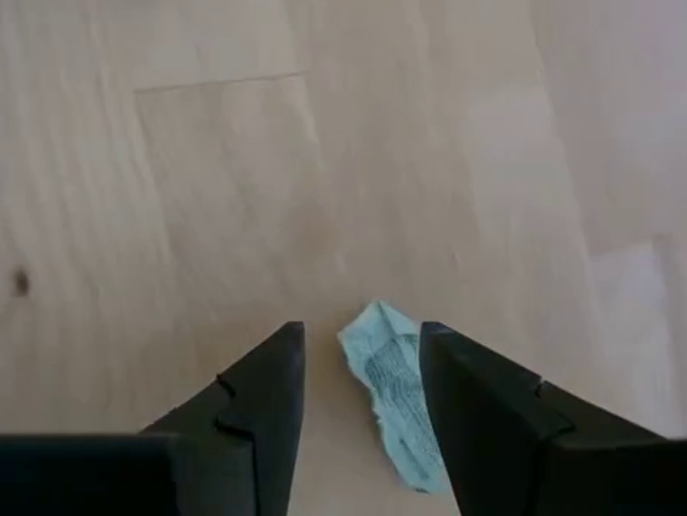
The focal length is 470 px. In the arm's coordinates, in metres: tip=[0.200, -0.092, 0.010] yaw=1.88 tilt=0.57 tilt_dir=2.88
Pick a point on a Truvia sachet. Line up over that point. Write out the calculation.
Truvia sachet: at (388, 390)
Where the gripper would land: (327, 335)
Error right in the picture: about 0.018 m
Error up in the picture: about -0.015 m
Picture right, in the arm's axes = (cos(yaw), sin(yaw)) = (cos(1.88), sin(1.88)) = (-0.304, 0.953)
Picture up, in the arm's axes = (-sin(yaw), cos(yaw)) = (-0.953, -0.304)
Move = error right * picture right + error up * picture up = 0.018 * (-0.304, 0.953) + (-0.015) * (-0.953, -0.304) = (0.009, 0.022) m
New position = tip + move = (0.200, -0.092) + (0.009, 0.022) = (0.209, -0.070) m
Length of the move = sqrt(0.009^2 + 0.022^2) = 0.024 m
Already lined up (within 0.02 m)? 0.024 >= 0.02, so no
